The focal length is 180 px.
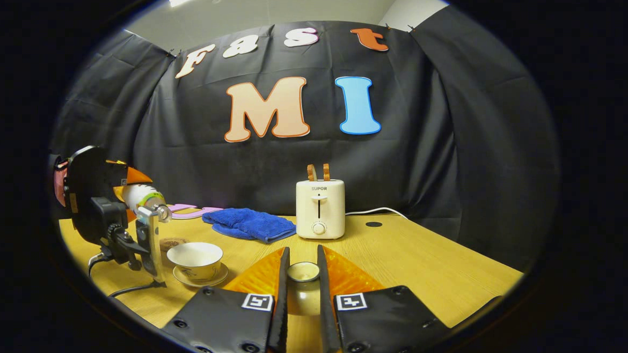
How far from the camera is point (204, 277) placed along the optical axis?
0.169 metres

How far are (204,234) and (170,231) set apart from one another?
0.444 feet

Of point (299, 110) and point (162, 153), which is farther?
point (162, 153)

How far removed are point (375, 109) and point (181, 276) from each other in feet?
2.837

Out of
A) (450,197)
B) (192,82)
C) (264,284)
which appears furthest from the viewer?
(192,82)

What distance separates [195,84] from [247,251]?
1104 mm

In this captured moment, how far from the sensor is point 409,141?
648 mm

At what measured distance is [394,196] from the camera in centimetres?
67.9

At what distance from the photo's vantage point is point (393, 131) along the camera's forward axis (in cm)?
65.7

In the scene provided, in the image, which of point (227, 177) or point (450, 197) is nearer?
point (450, 197)

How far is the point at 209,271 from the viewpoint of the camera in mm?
176

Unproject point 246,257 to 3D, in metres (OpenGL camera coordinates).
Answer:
(-0.149, -0.209, -0.324)

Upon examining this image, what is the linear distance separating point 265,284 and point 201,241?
429mm

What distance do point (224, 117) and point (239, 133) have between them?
0.158m

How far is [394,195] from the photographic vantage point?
0.679 meters

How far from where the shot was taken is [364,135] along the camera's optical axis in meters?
0.685

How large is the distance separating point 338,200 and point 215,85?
0.944 meters

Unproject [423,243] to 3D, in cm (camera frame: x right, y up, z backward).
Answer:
(28.1, -19.3, -34.1)

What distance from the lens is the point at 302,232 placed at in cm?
45.2

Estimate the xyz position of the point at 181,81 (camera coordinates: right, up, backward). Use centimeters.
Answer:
(-91.5, 75.5, -74.6)

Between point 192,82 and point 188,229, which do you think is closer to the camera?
point 188,229

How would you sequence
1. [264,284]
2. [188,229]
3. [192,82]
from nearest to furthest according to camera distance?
[264,284]
[188,229]
[192,82]

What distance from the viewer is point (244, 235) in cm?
43.4
